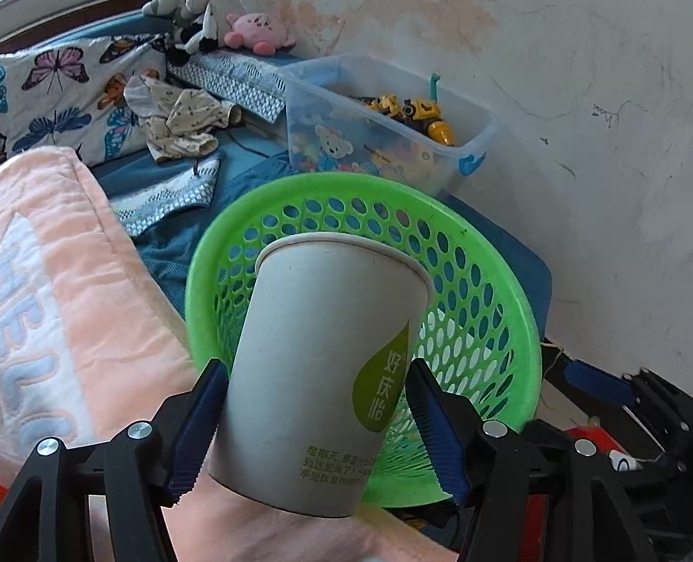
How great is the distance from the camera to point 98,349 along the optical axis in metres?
0.17

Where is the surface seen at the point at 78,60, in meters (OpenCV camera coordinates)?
(-0.760, -0.654, 0.580)

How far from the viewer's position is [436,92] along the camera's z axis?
2.241ft

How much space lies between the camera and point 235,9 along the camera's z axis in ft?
2.58

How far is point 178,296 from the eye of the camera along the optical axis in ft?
1.74

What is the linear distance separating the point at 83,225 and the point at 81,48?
3.015 ft

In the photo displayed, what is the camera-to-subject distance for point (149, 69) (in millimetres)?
773

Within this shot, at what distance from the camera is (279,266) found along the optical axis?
10.5 cm

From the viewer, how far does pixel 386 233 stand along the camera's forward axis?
0.34m

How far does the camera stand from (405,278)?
10.3 cm

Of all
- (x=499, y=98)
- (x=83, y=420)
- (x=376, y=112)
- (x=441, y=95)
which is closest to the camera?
(x=83, y=420)

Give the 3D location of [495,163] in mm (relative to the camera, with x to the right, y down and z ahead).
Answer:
(380, -292, 756)

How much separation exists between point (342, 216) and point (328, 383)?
25.1 centimetres

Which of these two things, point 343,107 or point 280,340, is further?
point 343,107

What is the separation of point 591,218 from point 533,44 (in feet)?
1.40

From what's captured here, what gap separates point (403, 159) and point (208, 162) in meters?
0.47

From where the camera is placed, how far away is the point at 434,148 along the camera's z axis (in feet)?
1.67

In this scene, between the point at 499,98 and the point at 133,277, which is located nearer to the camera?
the point at 133,277

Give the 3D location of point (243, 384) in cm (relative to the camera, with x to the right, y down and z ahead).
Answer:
(-3.0, 3.1, 9.5)

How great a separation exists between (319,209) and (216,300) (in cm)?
14.2

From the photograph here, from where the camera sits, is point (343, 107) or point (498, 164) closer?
point (343, 107)

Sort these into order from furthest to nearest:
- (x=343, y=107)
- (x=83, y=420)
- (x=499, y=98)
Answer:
(x=499, y=98) > (x=343, y=107) > (x=83, y=420)

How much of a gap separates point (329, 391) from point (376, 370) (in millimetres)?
15
